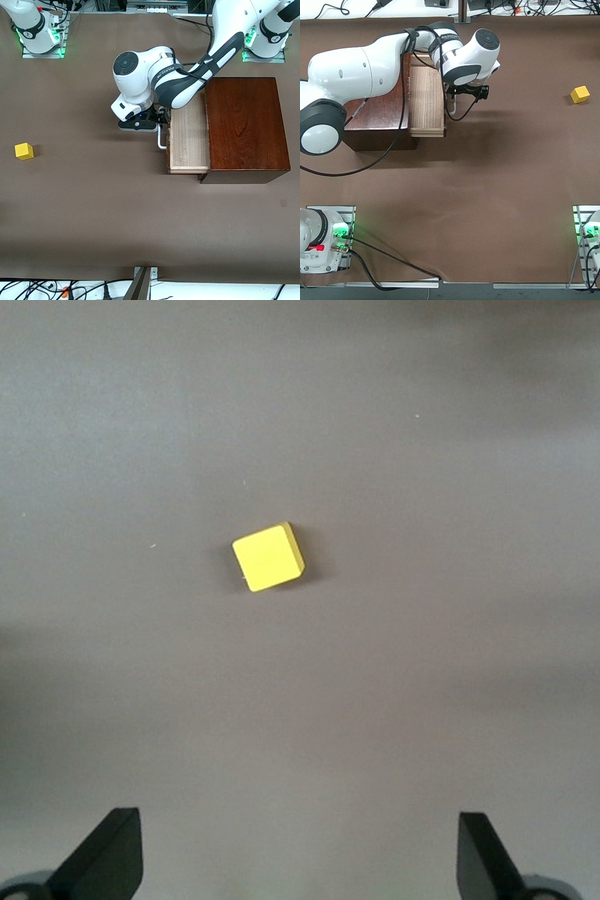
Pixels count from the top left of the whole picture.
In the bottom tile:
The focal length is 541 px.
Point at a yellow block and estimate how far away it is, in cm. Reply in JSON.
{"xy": [269, 556], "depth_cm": 49.0}
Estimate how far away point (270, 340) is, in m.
0.48
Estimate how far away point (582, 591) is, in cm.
53.7
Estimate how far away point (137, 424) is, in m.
0.51
